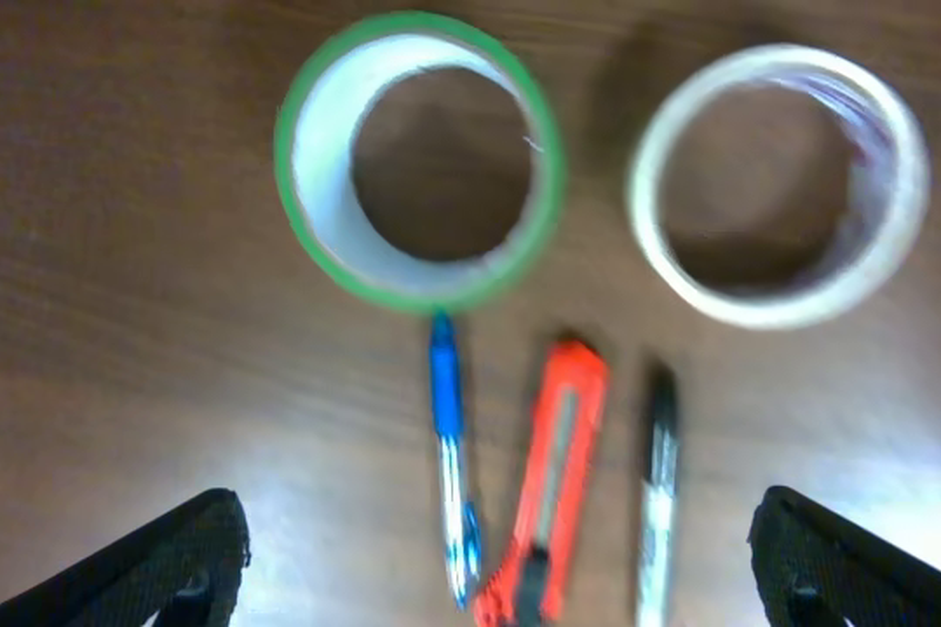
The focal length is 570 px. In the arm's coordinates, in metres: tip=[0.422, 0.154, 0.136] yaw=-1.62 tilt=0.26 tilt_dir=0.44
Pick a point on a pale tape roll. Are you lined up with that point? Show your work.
Pale tape roll: pixel (875, 235)
Spot straight below the gripper: (545, 317)
Error right in the picture ~ 0.113 m
Error up in the picture ~ 0.038 m
Picture right, in the arm's axes = (cos(yaw), sin(yaw)) = (cos(-1.62), sin(-1.62)) = (-0.049, -0.999)
Picture up, in the arm's axes = (-sin(yaw), cos(yaw)) = (0.999, -0.049)
Move = error right * picture right + error up * picture up = 0.113 * (-0.049, -0.999) + 0.038 * (0.999, -0.049) = (0.032, -0.115) m
Goal = tip + move = (0.422, 0.154) + (0.032, -0.115) = (0.454, 0.039) m
Distance to move = sqrt(0.032**2 + (-0.115)**2) = 0.119 m
Lined up (within 0.02 m)? 0.119 >= 0.02, so no
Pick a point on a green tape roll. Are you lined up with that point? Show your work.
Green tape roll: pixel (399, 44)
Spot straight below the gripper: (545, 317)
Error right in the picture ~ -0.045 m
Error up in the picture ~ 0.096 m
Picture right, in the arm's axes = (cos(yaw), sin(yaw)) = (cos(-1.62), sin(-1.62)) = (-0.049, -0.999)
Picture up, in the arm's axes = (-sin(yaw), cos(yaw)) = (0.999, -0.049)
Move = error right * picture right + error up * picture up = -0.045 * (-0.049, -0.999) + 0.096 * (0.999, -0.049) = (0.098, 0.040) m
Goal = tip + move = (0.422, 0.154) + (0.098, 0.040) = (0.520, 0.194) m
Distance to move = sqrt(0.098**2 + 0.040**2) = 0.106 m
Lined up (within 0.02 m)? 0.106 >= 0.02, so no
